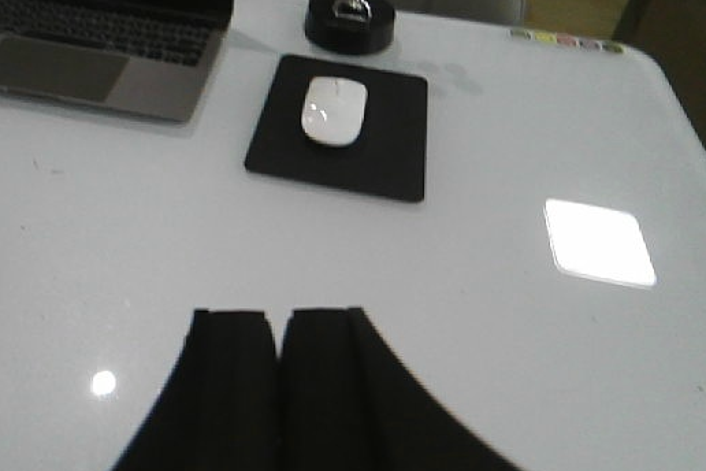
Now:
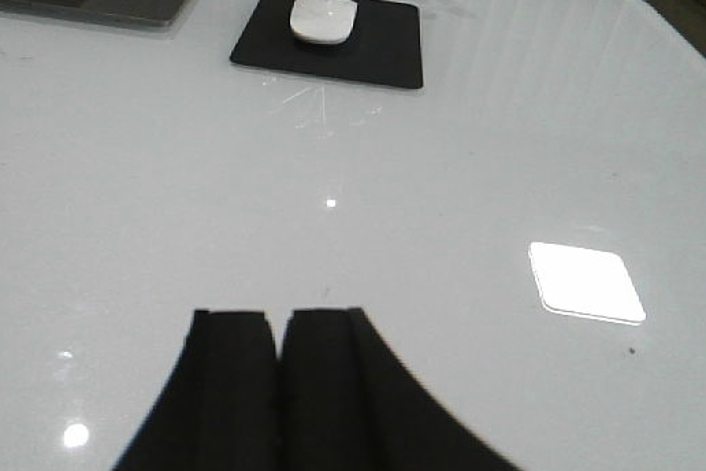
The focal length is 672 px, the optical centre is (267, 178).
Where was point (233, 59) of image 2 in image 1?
[247, 165]
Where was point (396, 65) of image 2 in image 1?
[400, 169]
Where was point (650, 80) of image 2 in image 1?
[644, 180]
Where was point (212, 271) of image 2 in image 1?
hidden
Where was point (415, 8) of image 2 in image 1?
[424, 83]
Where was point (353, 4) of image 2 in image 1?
[363, 91]
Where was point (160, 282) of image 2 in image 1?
hidden
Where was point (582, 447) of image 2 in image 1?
out of view
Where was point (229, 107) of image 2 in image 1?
[242, 231]
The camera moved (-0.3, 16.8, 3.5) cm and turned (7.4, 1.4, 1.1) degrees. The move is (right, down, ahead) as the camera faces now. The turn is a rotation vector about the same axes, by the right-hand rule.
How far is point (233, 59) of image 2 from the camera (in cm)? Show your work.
In image 1: (247, 165)
Lens distortion: small
Without the rotation = (247, 165) rotated by (-7.4, -1.4, -1.1) degrees = (231, 253)
Disparity in y = 253 − 59 = 194 px
Pixels from centre = 253 − 178 = 75 px
Depth = (focal length × move down − pixels from centre × move ahead) / disparity = (672 × 16.8 − 75 × 3.5) / 194 = (11289.6 − 262.5) / 194 = 11027.1 / 194 = 56.8 cm
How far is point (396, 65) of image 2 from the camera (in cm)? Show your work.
In image 1: (400, 169)
Lens distortion: small
Without the rotation = (400, 169) rotated by (-7.4, -1.4, -1.1) degrees = (384, 254)
Disparity in y = 254 − 65 = 189 px
Pixels from centre = 254 − 178 = 76 px
Depth = (focal length × move down − pixels from centre × move ahead) / disparity = (672 × 16.8 − 76 × 3.5) / 189 = (11289.6 − 266) / 189 = 11023.6 / 189 = 58.3 cm
